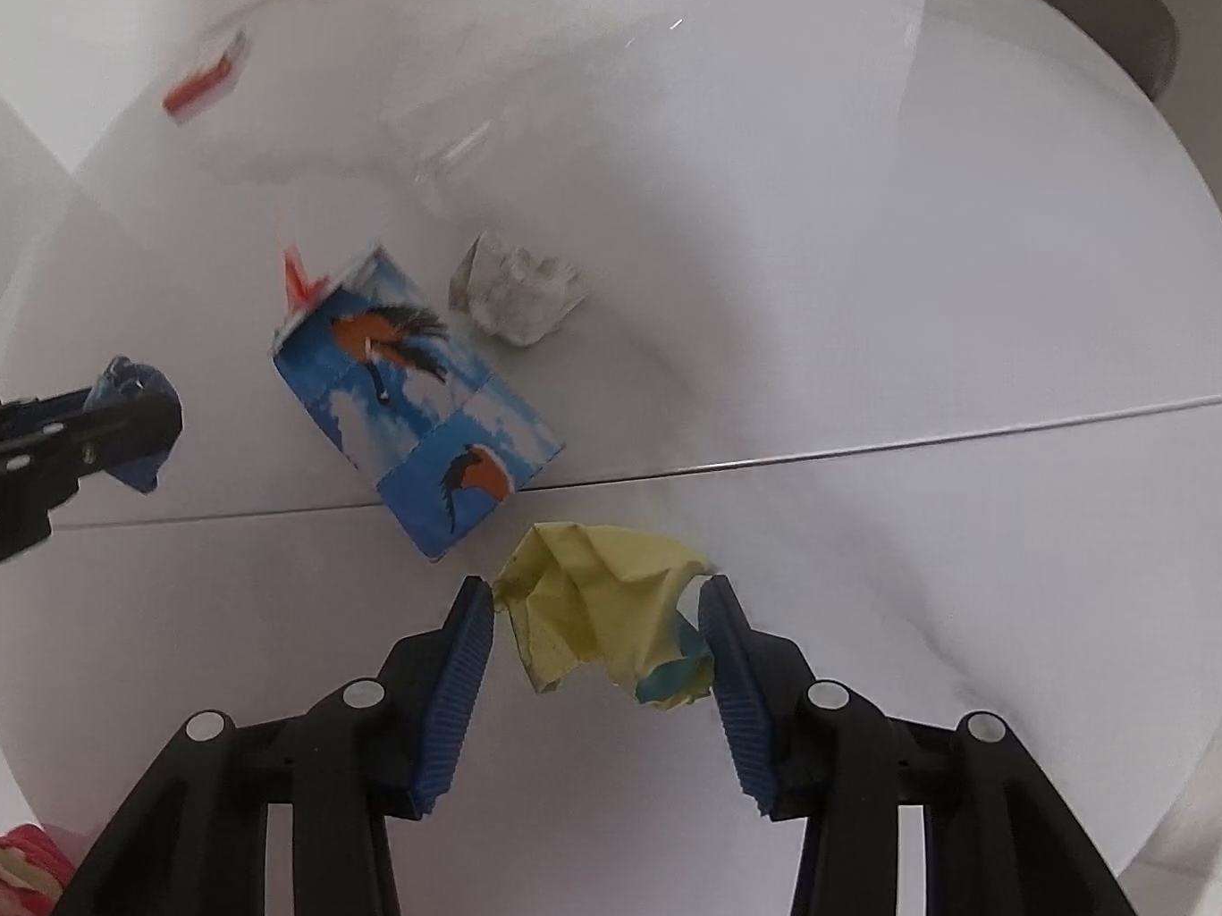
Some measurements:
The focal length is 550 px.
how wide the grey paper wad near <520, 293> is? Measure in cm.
Something like 4.1 centimeters.
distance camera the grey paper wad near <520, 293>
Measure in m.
0.169 meters, roughly.
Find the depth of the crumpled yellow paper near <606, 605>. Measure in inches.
Approximately 4.1 inches.
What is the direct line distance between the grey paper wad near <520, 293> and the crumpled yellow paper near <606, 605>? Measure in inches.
roughly 4.2 inches
